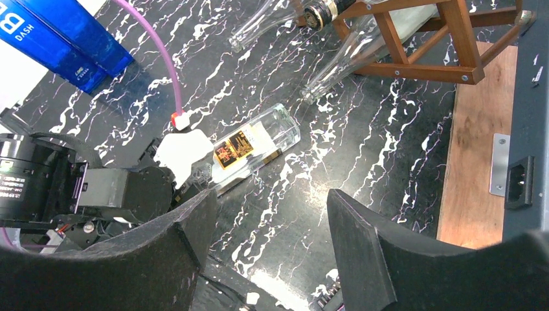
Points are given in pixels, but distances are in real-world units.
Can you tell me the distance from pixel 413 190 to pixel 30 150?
48.6 centimetres

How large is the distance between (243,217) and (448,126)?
37.9 cm

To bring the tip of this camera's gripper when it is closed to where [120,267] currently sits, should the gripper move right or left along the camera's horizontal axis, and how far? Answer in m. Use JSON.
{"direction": "left", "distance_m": 0.030}

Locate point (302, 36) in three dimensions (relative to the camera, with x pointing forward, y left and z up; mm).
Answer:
(556, -54, 242)

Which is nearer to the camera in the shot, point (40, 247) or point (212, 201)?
point (212, 201)

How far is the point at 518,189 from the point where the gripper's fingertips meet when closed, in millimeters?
159

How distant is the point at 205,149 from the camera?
36.9 centimetres

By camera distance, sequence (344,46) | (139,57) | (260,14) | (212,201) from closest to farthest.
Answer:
(212,201), (344,46), (260,14), (139,57)

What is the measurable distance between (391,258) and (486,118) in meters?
0.504

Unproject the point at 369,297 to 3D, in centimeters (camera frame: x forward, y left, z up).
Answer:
(8.5, -2.9, -4.2)

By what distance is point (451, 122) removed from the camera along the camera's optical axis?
0.473 m

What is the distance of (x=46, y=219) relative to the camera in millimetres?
257

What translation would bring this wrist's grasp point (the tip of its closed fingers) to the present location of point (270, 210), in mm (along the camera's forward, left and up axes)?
(321, 6, -67)

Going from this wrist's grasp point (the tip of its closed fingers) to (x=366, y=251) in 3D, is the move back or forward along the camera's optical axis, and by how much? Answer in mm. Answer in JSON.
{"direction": "back", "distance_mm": 61}

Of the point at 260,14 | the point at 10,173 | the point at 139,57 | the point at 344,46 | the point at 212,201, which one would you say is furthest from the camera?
the point at 139,57

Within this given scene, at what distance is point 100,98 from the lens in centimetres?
57.6

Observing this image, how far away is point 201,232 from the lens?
0.393 ft

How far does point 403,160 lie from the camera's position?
1.527ft

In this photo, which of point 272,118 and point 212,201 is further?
point 272,118

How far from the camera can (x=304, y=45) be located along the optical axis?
550 millimetres

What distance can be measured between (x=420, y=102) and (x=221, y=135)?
14.13 inches

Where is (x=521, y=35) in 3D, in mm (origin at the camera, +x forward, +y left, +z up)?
(219, -194, 97)

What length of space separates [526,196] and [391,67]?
304 mm

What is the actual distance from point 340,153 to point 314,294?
229 mm

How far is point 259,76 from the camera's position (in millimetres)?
543

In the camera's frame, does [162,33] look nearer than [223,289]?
No

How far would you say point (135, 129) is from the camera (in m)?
0.545
